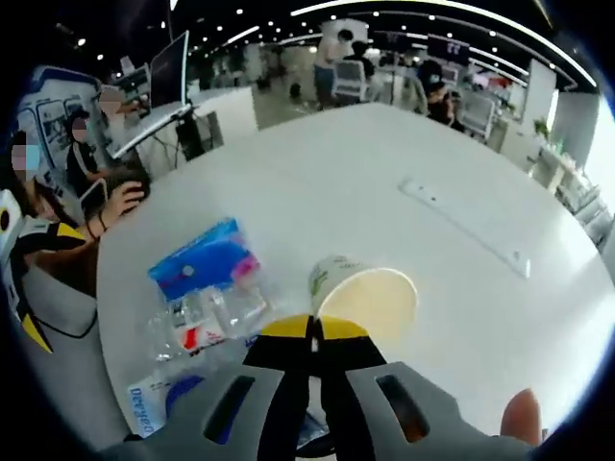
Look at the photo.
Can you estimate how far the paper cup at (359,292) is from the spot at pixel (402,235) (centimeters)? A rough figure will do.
18 centimeters

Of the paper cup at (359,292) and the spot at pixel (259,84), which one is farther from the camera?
the spot at pixel (259,84)

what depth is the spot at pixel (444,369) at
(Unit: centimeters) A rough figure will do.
14 centimeters

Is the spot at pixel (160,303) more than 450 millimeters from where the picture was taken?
no

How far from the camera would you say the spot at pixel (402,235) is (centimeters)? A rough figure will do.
26 centimeters

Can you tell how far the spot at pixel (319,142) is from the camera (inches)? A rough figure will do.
19 inches

